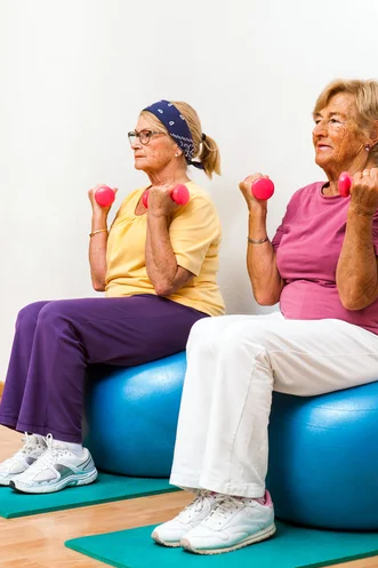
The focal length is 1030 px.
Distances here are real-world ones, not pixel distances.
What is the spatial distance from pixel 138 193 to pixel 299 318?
921mm

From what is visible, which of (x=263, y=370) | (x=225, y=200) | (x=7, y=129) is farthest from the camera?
(x=7, y=129)

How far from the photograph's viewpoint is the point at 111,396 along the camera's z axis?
9.47ft

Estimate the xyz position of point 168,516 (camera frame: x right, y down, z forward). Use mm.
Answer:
(-51, 577, 2555)

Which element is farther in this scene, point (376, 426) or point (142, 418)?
point (142, 418)

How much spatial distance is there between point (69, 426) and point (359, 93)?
1.17 metres

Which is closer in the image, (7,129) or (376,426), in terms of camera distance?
(376,426)

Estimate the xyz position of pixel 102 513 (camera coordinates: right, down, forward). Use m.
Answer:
(-0.22, 0.57, 2.57)

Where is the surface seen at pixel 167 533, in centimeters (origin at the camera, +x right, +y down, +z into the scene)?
(-5, 54, 224)

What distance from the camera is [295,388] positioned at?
2320mm

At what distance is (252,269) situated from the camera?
2741mm

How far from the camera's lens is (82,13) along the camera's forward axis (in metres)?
4.01

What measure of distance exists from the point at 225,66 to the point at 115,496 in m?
1.50

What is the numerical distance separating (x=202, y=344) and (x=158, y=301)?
0.66 metres

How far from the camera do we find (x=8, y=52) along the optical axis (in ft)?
14.6

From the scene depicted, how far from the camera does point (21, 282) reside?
14.3 ft

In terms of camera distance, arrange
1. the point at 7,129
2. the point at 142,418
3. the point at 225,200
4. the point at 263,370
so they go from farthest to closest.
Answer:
the point at 7,129 > the point at 225,200 > the point at 142,418 > the point at 263,370

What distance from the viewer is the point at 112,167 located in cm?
388

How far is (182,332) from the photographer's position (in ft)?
9.67

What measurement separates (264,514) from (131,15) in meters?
2.16

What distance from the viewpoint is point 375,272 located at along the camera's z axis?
7.61ft

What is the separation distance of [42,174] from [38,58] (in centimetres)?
48
